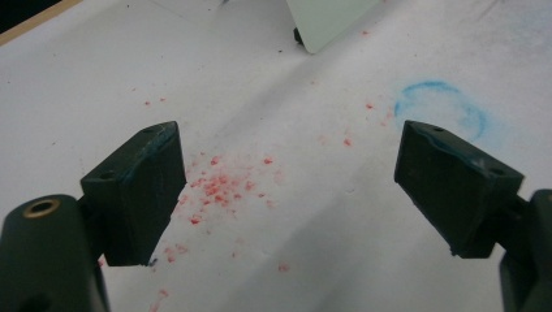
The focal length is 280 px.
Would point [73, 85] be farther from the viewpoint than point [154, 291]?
Yes.
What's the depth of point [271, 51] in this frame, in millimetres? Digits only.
213
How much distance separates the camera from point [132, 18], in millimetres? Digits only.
281
